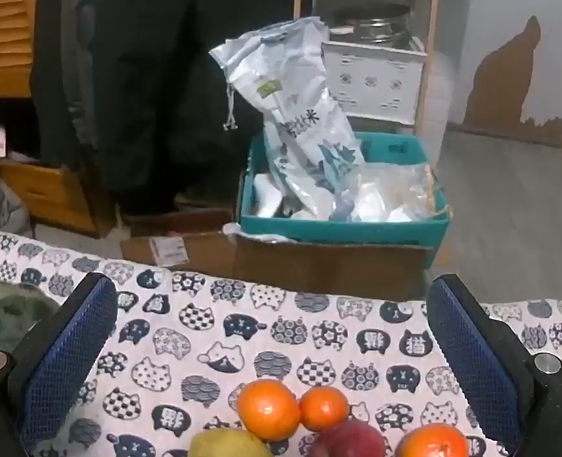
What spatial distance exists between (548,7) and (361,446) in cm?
172.8

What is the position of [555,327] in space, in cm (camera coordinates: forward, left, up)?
(41.6, -35.0, -14.2)

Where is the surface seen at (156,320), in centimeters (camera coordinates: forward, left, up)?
(43.0, 14.0, -10.7)

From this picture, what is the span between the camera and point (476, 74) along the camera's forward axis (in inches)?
57.23

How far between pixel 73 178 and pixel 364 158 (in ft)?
2.314

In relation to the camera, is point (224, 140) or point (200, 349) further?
point (224, 140)

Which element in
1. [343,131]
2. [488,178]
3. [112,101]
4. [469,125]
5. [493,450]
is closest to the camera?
[493,450]

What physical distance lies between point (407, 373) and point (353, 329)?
82 mm

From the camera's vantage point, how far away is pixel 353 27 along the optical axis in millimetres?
809

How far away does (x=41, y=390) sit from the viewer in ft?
0.223

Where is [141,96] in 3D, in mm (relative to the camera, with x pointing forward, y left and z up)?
(634, 243, 223)

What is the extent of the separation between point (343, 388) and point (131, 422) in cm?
22.0

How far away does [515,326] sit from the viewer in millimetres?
421

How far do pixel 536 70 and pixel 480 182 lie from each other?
0.628 metres

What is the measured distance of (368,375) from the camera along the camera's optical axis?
0.413 meters

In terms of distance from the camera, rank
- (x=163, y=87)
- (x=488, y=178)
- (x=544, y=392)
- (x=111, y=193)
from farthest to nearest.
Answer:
(x=488, y=178), (x=111, y=193), (x=163, y=87), (x=544, y=392)

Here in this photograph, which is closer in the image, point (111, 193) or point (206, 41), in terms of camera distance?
point (206, 41)

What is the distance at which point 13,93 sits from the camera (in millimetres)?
771

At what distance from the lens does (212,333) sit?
44.0 cm

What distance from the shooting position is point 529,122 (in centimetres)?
154.1

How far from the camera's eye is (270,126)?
25.27 inches

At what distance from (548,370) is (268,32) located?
0.645m

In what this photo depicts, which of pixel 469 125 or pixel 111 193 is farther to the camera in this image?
pixel 469 125
